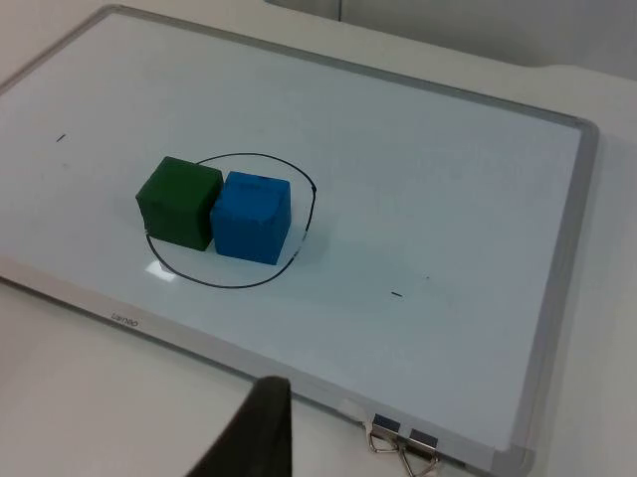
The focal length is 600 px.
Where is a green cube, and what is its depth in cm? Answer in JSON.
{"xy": [175, 199], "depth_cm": 46.6}
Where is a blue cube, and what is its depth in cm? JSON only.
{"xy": [251, 216], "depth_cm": 45.4}
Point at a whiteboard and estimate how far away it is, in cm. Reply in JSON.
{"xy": [408, 310], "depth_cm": 46.4}
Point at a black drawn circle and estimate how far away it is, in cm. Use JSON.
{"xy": [233, 154], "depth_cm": 57.9}
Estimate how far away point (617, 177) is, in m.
0.57
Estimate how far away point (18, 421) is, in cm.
40.6
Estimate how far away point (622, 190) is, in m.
0.56
